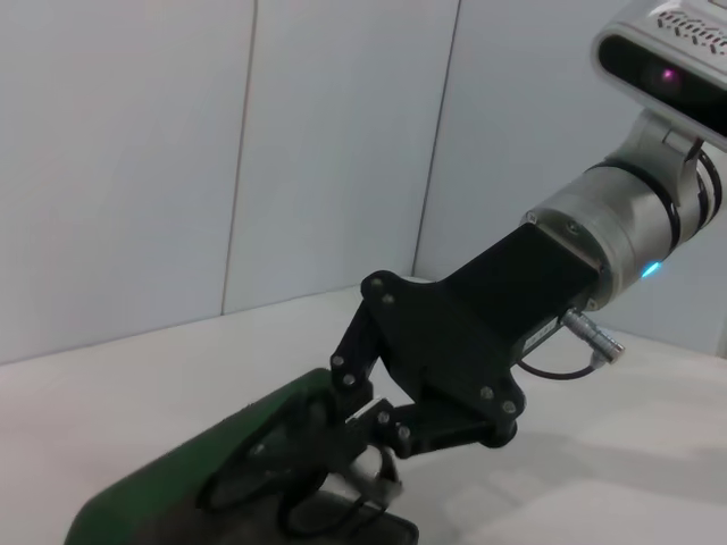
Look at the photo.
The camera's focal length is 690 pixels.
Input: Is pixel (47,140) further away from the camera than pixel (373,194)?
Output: No
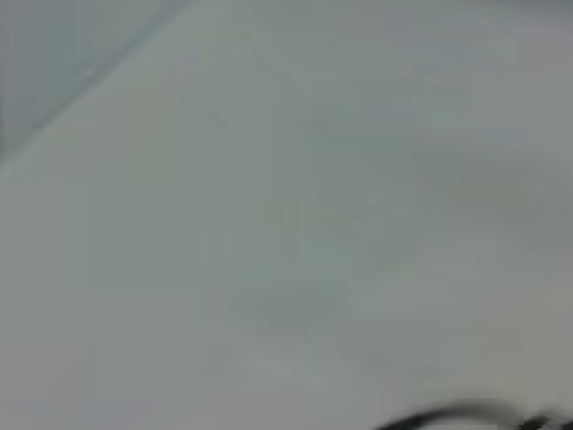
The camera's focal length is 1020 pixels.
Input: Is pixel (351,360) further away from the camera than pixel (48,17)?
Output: No
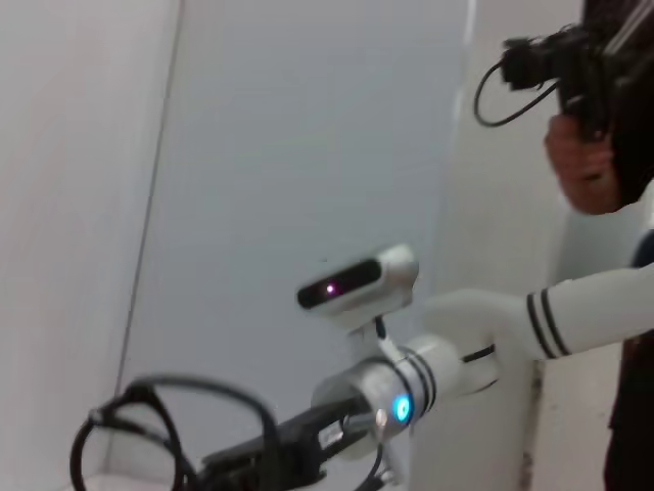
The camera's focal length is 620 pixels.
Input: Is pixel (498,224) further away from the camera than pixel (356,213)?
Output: Yes
